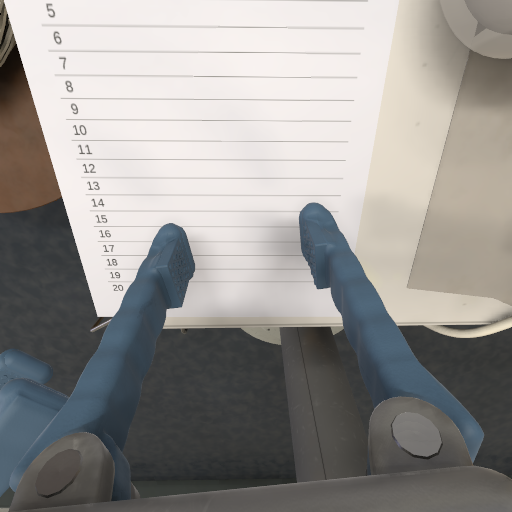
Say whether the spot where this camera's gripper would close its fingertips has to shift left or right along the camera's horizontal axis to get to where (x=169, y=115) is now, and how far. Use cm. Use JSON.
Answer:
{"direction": "left", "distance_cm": 4.7}

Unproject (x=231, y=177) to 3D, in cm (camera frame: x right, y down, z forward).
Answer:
(-1.7, -5.3, 21.0)

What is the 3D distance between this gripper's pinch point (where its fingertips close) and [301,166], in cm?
7.0

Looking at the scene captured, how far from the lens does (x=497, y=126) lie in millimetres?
196

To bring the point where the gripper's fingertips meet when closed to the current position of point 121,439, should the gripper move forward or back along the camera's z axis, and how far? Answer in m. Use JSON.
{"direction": "back", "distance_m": 0.085}

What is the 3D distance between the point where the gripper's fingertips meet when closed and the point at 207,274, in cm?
8.0

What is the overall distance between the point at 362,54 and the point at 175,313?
0.226 meters

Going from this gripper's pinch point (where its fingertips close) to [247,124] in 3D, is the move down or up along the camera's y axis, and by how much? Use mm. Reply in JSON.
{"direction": "up", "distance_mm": 74}

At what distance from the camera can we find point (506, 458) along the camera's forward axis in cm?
171.9

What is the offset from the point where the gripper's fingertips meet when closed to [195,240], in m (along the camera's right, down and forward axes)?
(-0.039, -0.003, 0.055)

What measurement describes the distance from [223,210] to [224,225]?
0.038ft

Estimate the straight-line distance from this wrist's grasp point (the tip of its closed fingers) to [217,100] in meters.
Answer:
0.088

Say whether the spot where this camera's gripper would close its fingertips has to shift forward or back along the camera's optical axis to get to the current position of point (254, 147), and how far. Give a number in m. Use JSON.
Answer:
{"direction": "forward", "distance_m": 0.024}

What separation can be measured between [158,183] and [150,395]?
1476mm

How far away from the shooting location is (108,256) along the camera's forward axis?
0.238 m

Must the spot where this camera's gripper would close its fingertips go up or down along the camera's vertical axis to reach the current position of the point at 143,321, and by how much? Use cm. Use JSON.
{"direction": "down", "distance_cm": 3.3}

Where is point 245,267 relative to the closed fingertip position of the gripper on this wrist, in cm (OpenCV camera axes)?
(-0.2, 1.8, 6.7)

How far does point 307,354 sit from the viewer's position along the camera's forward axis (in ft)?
2.457

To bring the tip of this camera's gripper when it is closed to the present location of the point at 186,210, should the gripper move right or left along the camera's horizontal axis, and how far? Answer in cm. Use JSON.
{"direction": "left", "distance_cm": 4.3}

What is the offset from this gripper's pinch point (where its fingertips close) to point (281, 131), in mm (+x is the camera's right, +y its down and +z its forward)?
(22, -70, 20)
